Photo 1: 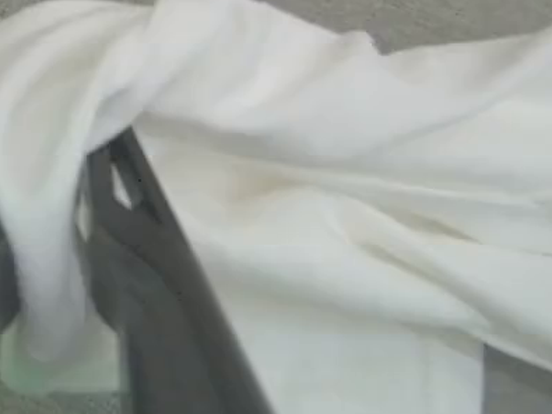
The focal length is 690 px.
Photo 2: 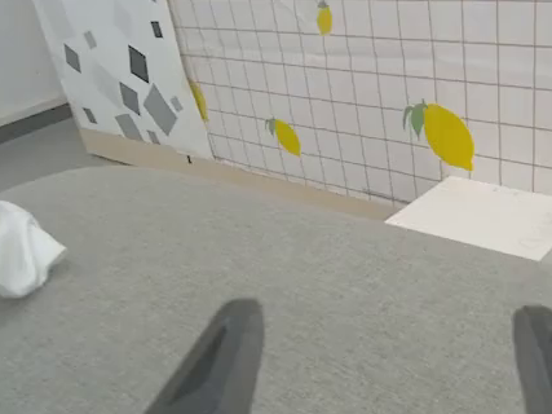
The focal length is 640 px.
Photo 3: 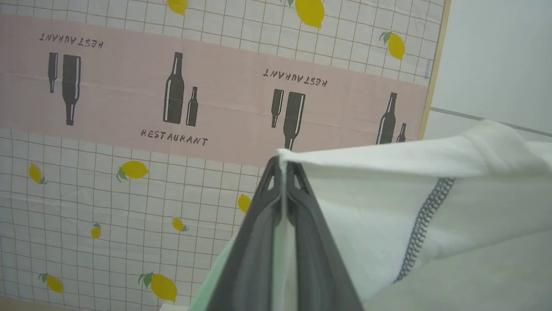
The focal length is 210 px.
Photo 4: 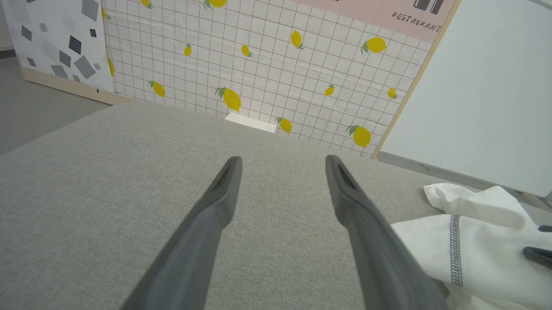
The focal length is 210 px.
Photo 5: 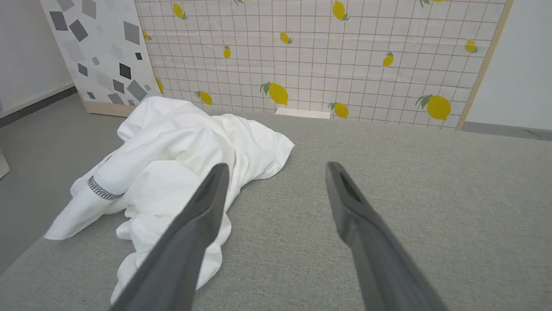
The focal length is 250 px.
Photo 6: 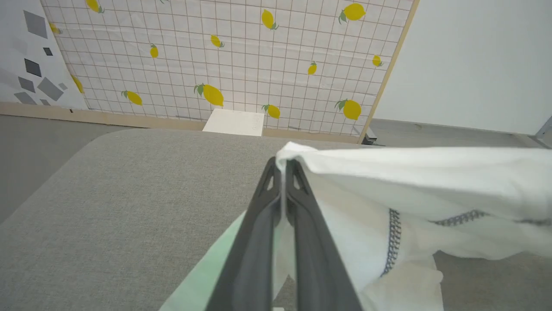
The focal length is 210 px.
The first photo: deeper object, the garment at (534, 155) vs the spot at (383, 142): The garment at (534, 155)
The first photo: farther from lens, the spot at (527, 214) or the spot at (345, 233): The spot at (527, 214)
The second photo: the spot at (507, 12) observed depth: 0.753 metres
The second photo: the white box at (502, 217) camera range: 0.775 metres
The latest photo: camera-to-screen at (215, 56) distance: 0.779 metres
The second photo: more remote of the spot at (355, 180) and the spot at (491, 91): The spot at (355, 180)
